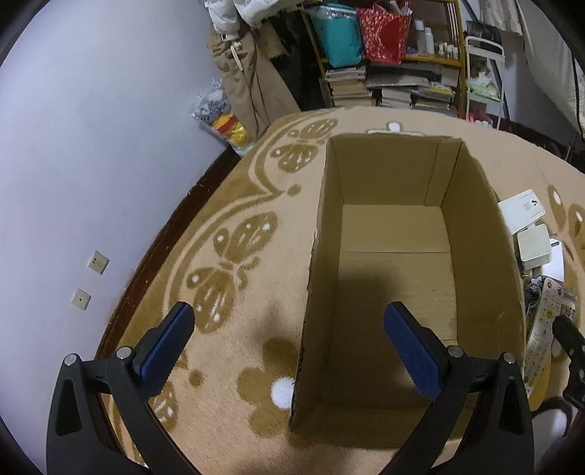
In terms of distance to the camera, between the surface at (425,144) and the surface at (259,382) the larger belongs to the surface at (259,382).
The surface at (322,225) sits 16 centimetres from the camera.
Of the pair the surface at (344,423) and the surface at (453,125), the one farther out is the surface at (453,125).
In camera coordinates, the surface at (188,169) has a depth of 104 centimetres.
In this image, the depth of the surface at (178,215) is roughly 106 centimetres.
